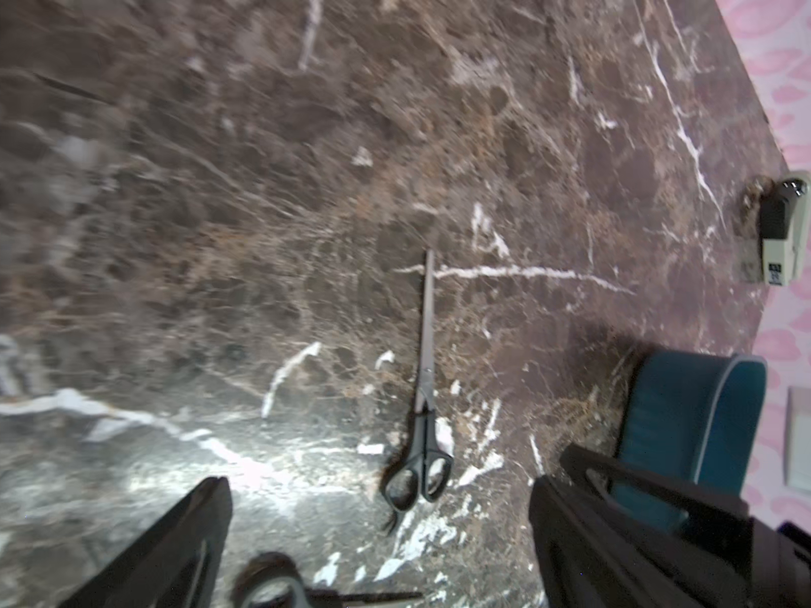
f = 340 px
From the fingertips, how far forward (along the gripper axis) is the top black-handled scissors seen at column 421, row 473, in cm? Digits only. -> 8.7
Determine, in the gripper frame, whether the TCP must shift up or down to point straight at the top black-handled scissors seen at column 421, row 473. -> down
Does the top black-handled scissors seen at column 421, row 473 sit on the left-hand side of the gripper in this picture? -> No
